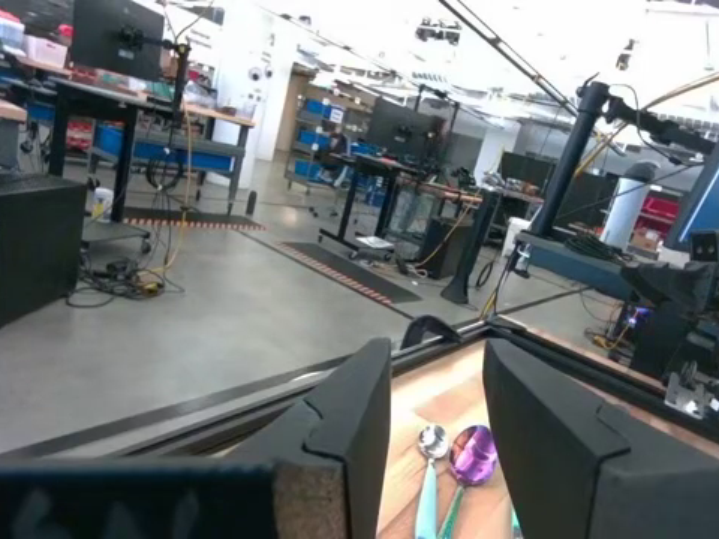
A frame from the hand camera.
Question: Tell me the distance from the camera to point (304, 291).
A: 6.1 m B: 3.6 m C: 17.1 m D: 10.2 m
Answer: B

Question: the depth at point (498, 131)?
A: 1.7 m B: 3.1 m C: 5.7 m D: 0.9 m
Answer: C

Question: Looking at this photo, would you say point (665, 63) is nearer to the camera than point (385, 324)?
A: Yes B: No
Answer: B

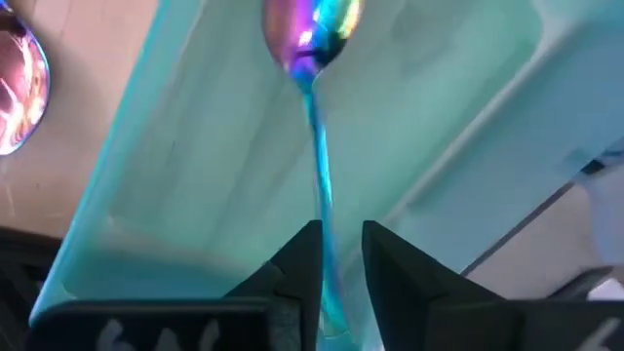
Question: Tell me the distance from the camera to point (438, 124).
Answer: 0.2 m

Question: the depth at point (84, 232)?
Answer: 0.2 m

Question: Looking at this photo, would you say point (479, 145) is nearer to the camera than point (548, 33)?
A: Yes B: No
Answer: B

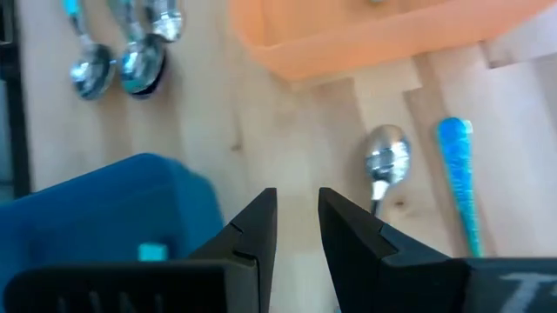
Question: Tell me the distance from the camera to point (512, 174).
A: 0.1 m B: 0.2 m
Answer: B

Question: the depth at point (466, 174)?
A: 0.2 m B: 0.6 m C: 0.3 m
Answer: A

Question: Looking at this photo, would you say point (480, 195) is nearer to the camera than point (397, 277)?
A: No B: Yes
Answer: A

